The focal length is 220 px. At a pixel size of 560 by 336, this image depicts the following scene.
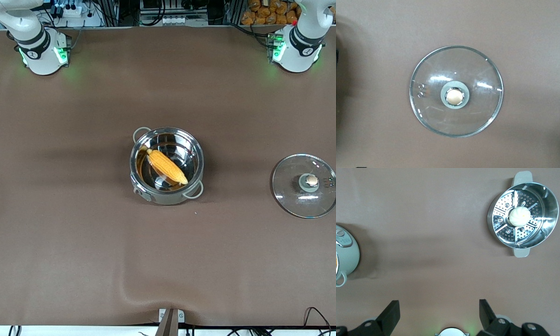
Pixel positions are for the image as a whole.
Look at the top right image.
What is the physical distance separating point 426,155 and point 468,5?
0.406 metres

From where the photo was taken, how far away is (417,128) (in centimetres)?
60.0

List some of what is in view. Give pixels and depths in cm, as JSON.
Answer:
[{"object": "lid", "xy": [457, 92], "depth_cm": 52.9}]

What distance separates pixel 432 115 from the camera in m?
0.592

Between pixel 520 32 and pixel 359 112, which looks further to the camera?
pixel 359 112

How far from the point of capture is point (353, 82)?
0.593 m

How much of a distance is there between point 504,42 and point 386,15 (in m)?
0.303

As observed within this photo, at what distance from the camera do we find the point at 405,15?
0.567 m

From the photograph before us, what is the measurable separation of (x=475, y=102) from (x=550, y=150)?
0.793ft

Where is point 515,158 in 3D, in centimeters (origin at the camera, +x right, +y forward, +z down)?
(18.3, 59.5, 20.4)

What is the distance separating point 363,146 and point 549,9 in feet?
1.972

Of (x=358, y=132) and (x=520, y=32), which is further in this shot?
(x=358, y=132)

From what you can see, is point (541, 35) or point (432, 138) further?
point (432, 138)

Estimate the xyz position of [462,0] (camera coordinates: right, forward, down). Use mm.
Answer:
(36, 557, -203)

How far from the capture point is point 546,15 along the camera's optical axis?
552 mm

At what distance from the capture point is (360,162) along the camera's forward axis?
61.8 cm

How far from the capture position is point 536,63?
0.566 m

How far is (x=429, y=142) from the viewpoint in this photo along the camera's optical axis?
602mm
